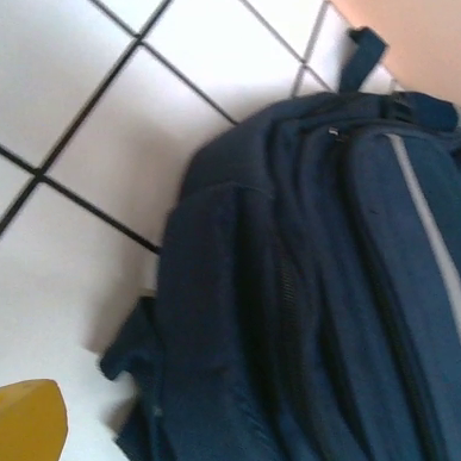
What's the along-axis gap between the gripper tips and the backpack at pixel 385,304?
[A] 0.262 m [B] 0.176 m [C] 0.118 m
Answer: [C]
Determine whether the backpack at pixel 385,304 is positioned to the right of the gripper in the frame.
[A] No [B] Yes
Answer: [B]
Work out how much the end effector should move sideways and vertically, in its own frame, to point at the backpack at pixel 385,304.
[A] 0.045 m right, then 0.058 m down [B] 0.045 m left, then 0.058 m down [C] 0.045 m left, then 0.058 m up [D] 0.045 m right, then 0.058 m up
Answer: [A]
